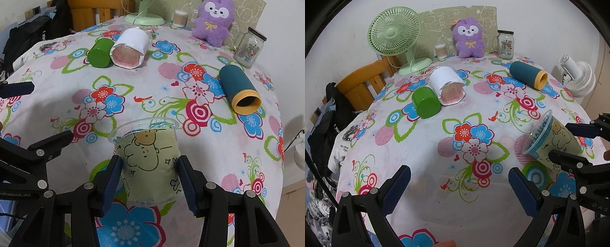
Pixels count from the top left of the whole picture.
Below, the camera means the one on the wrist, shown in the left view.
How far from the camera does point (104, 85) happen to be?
23.5cm

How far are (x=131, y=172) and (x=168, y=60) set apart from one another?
0.919 ft

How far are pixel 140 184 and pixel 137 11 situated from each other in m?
0.77

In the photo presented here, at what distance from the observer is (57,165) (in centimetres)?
14.8

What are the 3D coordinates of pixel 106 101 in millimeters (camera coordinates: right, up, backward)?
(-74, 37, -217)

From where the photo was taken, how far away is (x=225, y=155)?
190mm

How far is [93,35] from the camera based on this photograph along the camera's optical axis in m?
0.36

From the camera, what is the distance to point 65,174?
0.14 metres

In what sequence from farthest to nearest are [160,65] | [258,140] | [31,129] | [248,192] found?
[160,65], [258,140], [31,129], [248,192]

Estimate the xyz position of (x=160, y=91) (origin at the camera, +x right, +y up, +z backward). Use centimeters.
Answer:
(1.3, 5.6, -24.2)

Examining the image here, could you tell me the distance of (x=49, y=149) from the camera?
95 millimetres

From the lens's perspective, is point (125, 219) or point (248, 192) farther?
point (125, 219)

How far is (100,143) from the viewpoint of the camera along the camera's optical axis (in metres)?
0.18

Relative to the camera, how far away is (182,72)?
0.934ft

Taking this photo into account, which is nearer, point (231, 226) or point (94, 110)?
point (231, 226)

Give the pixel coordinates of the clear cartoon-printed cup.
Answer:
[150, 162]

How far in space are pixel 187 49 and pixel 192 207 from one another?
405mm

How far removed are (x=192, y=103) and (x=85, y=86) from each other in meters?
0.20
